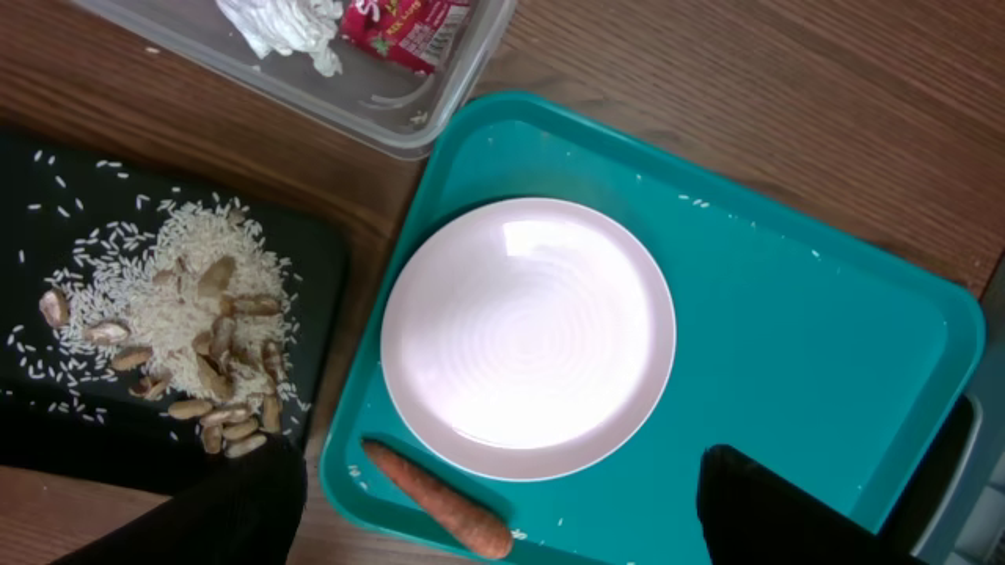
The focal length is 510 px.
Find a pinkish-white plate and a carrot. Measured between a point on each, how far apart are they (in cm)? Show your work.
Pinkish-white plate: pixel (528, 335), depth: about 33.7 cm
Carrot: pixel (473, 524), depth: about 34.2 cm
Gap across the image: about 13.4 cm
Depth gap = 34.2 - 33.7 = 0.5 cm
Straight-line distance = sqrt(gap across the image^2 + depth gap^2) = sqrt(13.4^2 + 0.5^2) = 13.4 cm
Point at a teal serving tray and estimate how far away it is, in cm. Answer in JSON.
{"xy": [833, 336], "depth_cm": 36.4}
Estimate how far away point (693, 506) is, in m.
0.382
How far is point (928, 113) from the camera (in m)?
0.338
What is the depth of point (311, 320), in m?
0.323
